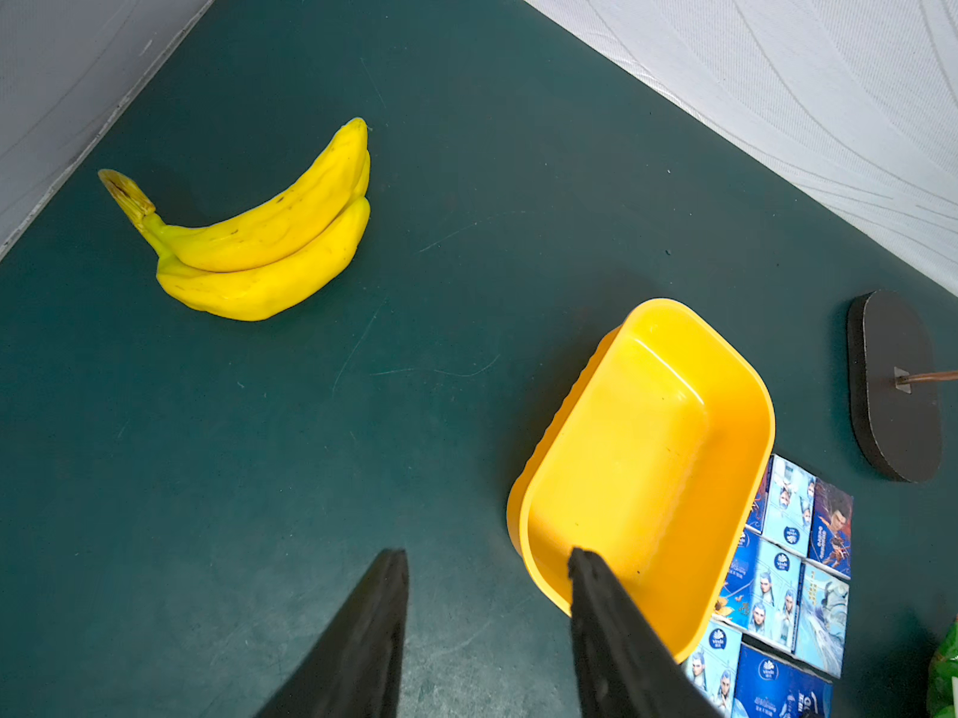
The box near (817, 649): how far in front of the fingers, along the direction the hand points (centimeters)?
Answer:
14.6 cm
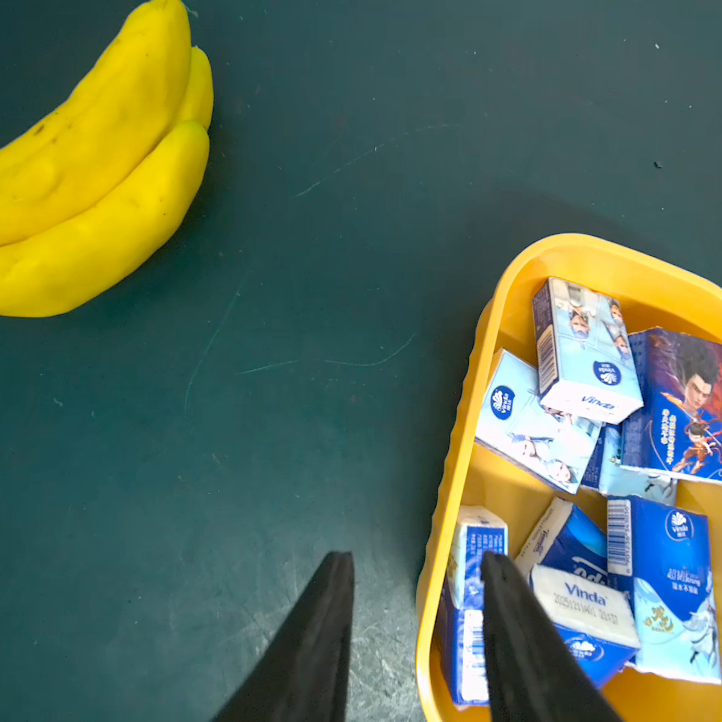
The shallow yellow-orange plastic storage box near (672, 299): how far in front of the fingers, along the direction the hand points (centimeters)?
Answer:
17.0 cm
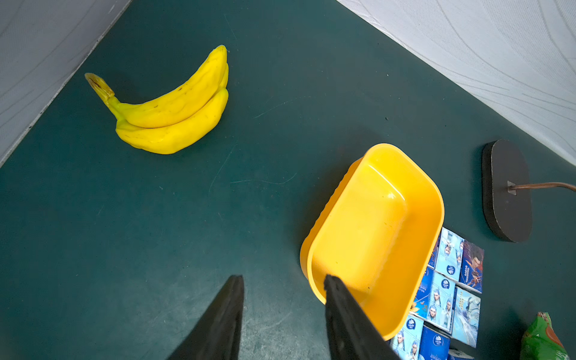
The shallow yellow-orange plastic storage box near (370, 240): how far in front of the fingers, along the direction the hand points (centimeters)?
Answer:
19.6 cm
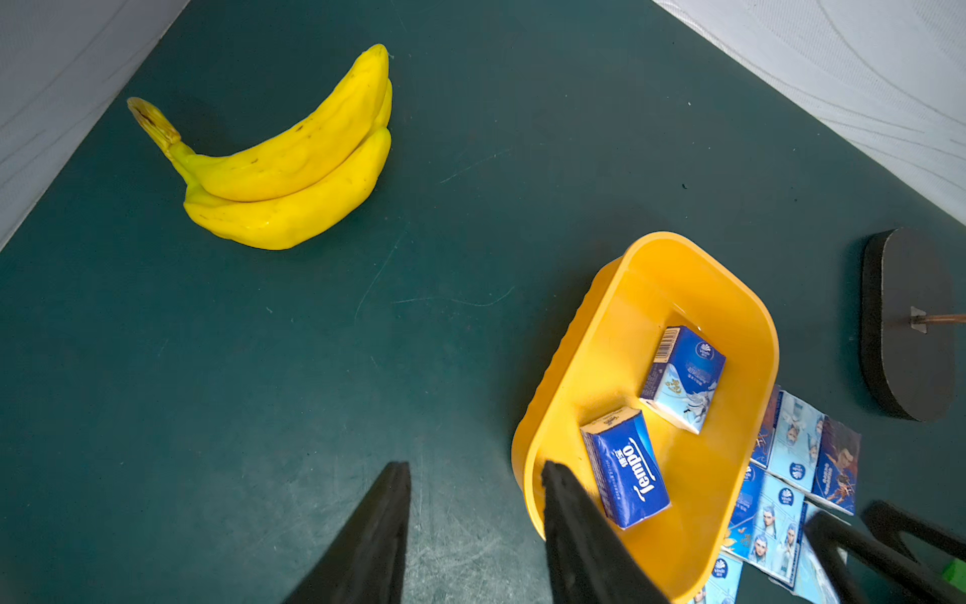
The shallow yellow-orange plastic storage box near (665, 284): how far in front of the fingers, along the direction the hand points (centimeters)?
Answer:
23.3 cm
